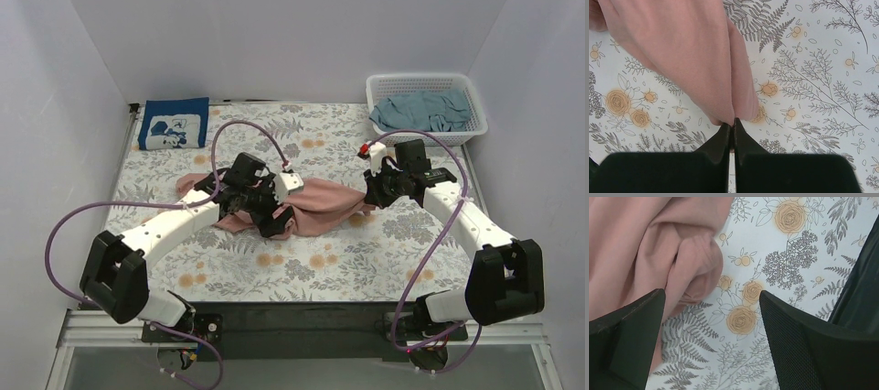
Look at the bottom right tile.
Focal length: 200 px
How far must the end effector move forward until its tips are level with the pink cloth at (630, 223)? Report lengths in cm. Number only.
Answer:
6.7
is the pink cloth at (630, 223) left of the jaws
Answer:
Yep.
